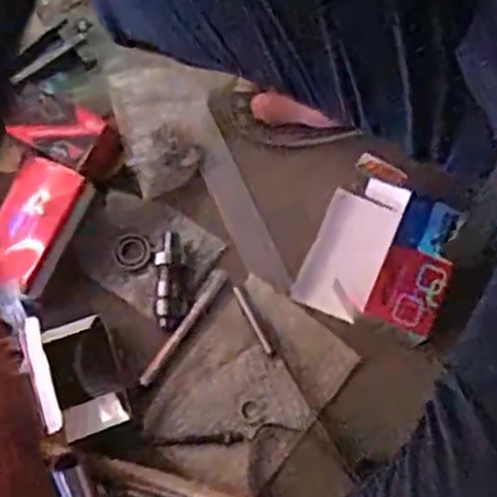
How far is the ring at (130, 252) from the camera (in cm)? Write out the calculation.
Edges: (112, 252), (151, 252)
Real size ≈ 3.9 cm
Size in pixels = 151 - 112 = 39 px
Focal length ≈ 730 px
Depth = focal length × real size / size in pixels = 730 × 3.9 / 39 = 73.0 cm
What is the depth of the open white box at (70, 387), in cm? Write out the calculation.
Edges: (33, 316), (73, 443)
Real size ≈ 11.6 cm
Size in pixels = √((73 - 33)² + (443 - 316)²) = 133 px
Depth = focal length × real size / size in pixels = 730 × 11.6 / 133 = 63.7 cm
